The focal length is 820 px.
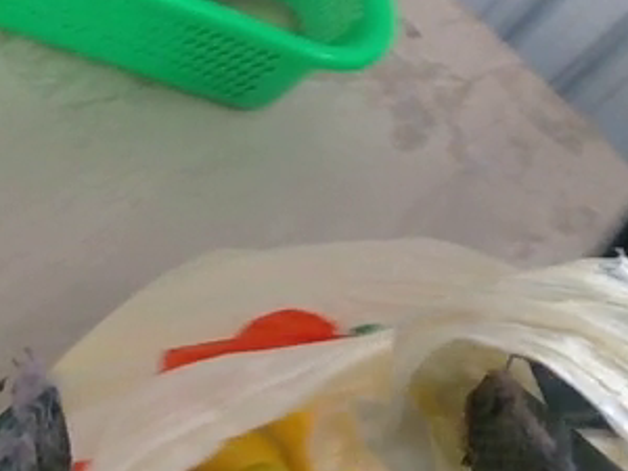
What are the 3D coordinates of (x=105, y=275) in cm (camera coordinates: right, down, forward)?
(-10.8, 2.0, 42.1)

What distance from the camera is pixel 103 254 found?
1.403 feet

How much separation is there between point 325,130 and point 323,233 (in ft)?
0.282

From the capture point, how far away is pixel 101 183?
44.8cm

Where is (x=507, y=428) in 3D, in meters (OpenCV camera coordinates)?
(0.021, 0.021, 0.094)

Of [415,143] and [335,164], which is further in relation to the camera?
[415,143]

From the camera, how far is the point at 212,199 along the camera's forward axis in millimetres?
482

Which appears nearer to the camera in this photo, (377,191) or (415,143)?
(377,191)

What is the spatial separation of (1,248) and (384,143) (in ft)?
0.947

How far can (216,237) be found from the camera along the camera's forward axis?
47.1 cm

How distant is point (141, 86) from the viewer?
49.7 cm

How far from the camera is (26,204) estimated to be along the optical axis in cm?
41.7

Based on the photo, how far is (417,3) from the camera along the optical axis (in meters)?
0.708

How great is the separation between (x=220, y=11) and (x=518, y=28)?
0.458 metres

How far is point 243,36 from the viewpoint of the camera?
43.0 cm

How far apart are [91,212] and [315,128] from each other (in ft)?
0.603

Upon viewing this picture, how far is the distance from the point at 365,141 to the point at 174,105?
14.5 centimetres

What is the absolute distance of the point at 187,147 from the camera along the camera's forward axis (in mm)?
492

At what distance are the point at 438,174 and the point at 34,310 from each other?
0.317 metres

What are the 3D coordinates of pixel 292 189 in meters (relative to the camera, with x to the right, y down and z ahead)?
(-0.014, -0.030, 0.519)
